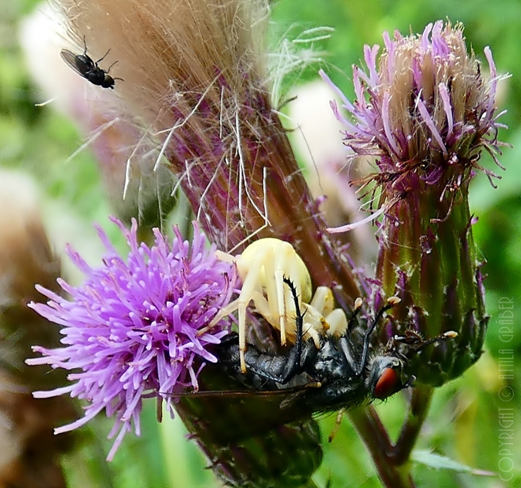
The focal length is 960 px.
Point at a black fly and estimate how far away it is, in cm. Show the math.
Position in the image: (330, 366)
Edge pixels: (229, 372), (454, 335)
Size in the image = sqrt((454 - 229)^2 + (372 - 335)^2) = 228 px
True size: about 1.1 cm
Depth = focal length * true size / size in the image = 960 * 1.1 / 228 = 4.6 cm
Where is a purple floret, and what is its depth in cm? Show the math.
Position in the image: (137, 325)
Edge pixels: (55, 431), (204, 236)
Size in the image = sqrt((204 - 55)^2 + (431 - 236)^2) = 245 px
True size: about 1.2 cm
Depth = focal length * true size / size in the image = 960 * 1.2 / 245 = 4.7 cm
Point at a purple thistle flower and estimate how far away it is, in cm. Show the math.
Position in the image: (426, 187)
Edge pixels: (426, 26), (437, 383)
Size in the image = sqrt((437 - 426)^2 + (383 - 26)^2) = 357 px
True size: about 1.8 cm
Depth = focal length * true size / size in the image = 960 * 1.8 / 357 = 4.8 cm
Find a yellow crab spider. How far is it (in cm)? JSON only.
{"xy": [278, 295], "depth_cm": 4.7}
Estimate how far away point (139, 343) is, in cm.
4.7
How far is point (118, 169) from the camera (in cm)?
6.1
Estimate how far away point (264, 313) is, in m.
0.048
